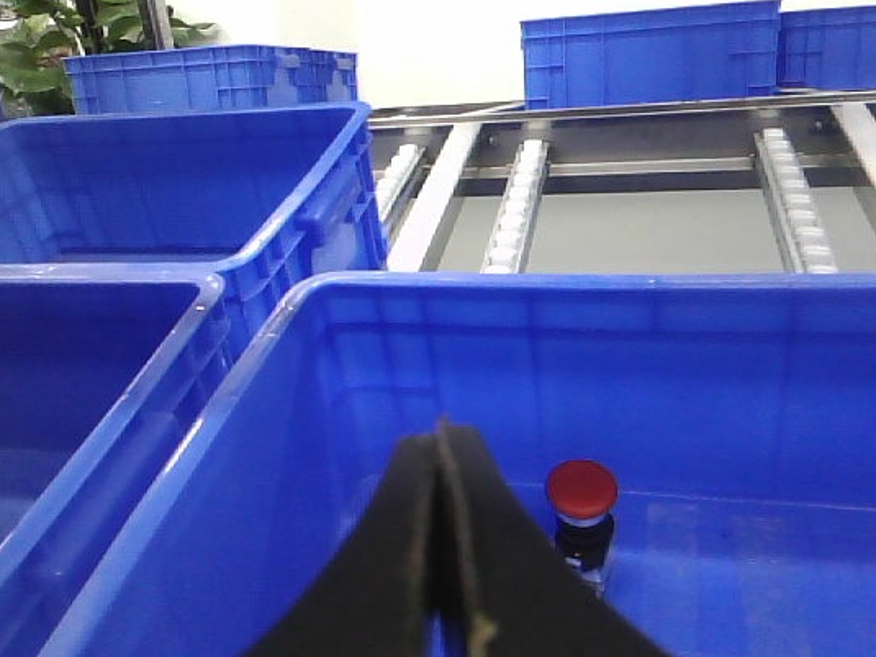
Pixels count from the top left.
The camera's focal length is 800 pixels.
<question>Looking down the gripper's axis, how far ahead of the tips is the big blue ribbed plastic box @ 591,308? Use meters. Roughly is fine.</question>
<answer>0.31</answer>
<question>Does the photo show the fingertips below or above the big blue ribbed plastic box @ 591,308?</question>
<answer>below</answer>
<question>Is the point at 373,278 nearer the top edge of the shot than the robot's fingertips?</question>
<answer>yes</answer>
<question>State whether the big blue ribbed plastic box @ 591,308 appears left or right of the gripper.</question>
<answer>right</answer>
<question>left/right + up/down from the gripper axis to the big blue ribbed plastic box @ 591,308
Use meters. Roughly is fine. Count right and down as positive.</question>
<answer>0.09, 0.10</answer>
